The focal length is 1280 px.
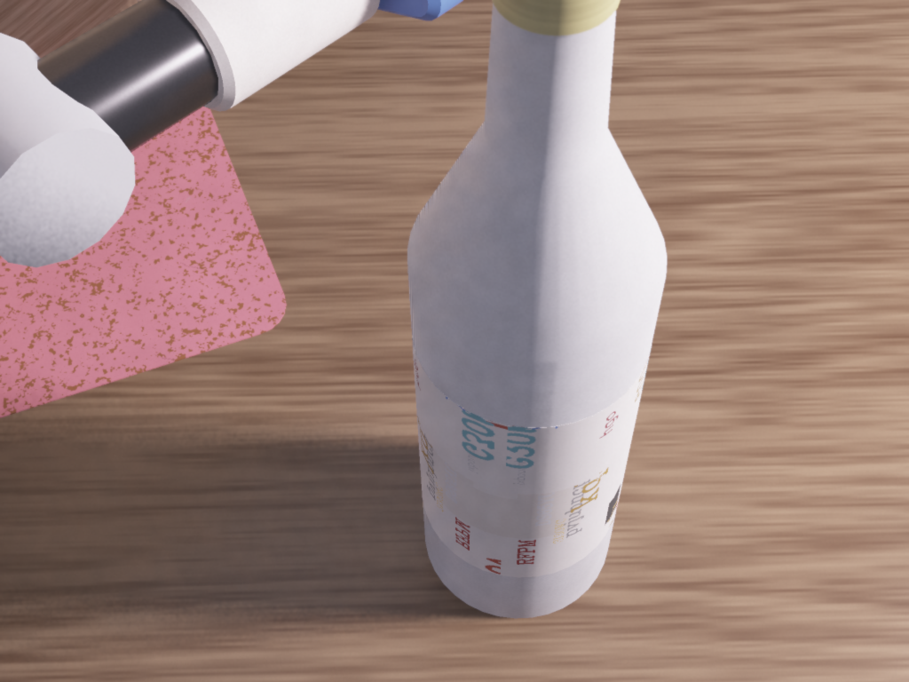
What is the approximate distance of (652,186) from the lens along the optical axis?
2.080 ft

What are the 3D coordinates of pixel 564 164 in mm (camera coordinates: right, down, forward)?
(27, -44, 321)

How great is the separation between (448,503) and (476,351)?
108 millimetres

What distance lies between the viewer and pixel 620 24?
0.699 metres

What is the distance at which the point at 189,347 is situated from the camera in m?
0.582

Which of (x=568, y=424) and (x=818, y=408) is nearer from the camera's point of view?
(x=568, y=424)

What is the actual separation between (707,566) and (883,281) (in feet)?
0.570

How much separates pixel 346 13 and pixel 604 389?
187 millimetres

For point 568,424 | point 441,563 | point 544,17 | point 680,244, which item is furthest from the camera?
point 680,244

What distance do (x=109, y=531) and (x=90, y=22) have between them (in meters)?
0.236

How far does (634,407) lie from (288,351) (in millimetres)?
216

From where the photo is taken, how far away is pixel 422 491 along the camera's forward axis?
0.484 metres

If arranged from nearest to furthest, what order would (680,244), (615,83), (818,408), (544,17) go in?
(544,17), (818,408), (680,244), (615,83)

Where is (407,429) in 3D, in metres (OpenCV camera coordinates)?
(-0.020, 0.038, 0.558)

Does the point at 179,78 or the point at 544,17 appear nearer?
the point at 544,17

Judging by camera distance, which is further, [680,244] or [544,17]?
[680,244]

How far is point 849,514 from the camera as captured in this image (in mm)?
533

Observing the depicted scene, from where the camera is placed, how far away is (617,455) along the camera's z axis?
0.427 metres

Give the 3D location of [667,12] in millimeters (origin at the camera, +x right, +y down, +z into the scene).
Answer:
(117, -180, 704)

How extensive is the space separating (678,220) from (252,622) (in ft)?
0.912

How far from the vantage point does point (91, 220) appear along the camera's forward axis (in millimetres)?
432

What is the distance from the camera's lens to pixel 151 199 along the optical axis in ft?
2.071

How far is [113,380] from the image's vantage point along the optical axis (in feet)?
1.877
